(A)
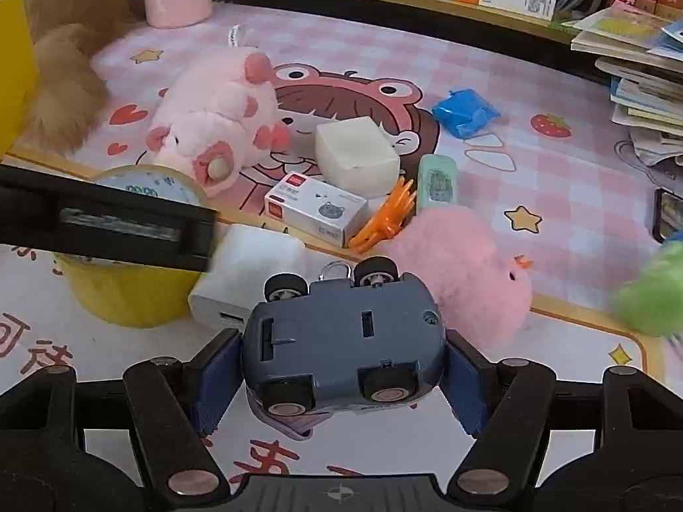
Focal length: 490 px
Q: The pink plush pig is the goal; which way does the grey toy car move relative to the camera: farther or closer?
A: Farther.
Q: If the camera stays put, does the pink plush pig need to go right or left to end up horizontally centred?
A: Left.
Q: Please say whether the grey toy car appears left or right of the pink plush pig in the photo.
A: Left.
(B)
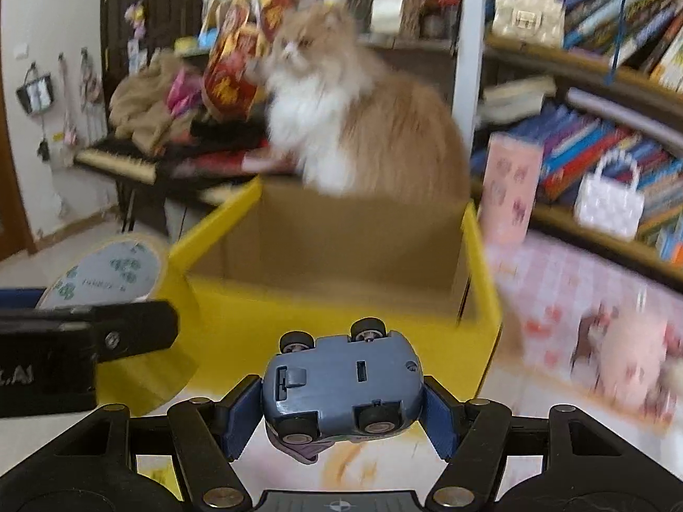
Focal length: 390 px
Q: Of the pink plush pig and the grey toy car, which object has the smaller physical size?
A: The grey toy car.
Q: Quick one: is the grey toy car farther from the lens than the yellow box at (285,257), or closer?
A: Closer.
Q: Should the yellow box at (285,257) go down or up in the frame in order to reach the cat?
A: Up.
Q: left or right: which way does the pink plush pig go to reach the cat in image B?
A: Left.
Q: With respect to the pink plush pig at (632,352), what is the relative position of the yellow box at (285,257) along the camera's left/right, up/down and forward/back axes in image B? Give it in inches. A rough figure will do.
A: 13 inches to the left, 4 inches up, 7 inches forward.
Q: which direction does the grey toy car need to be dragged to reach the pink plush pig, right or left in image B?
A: Right.
